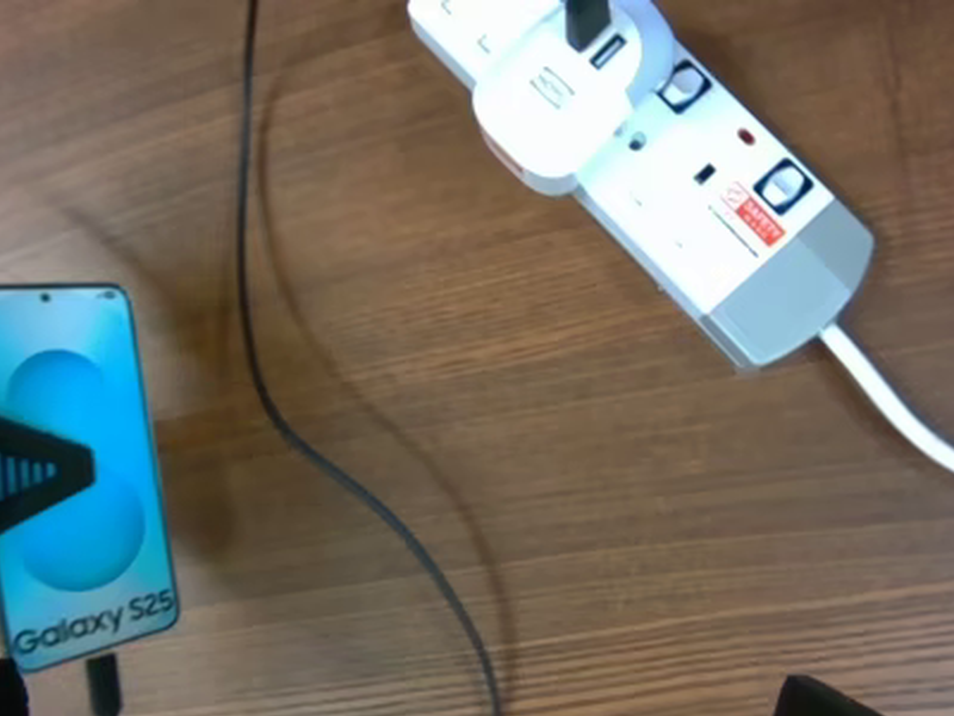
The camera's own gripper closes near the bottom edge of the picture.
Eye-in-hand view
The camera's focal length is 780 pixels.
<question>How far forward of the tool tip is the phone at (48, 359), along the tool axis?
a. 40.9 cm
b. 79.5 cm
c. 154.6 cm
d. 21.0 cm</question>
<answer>d.</answer>
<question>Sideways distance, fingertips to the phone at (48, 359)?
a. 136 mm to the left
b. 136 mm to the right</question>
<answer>a.</answer>
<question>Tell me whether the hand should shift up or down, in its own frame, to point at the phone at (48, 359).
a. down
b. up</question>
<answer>a.</answer>
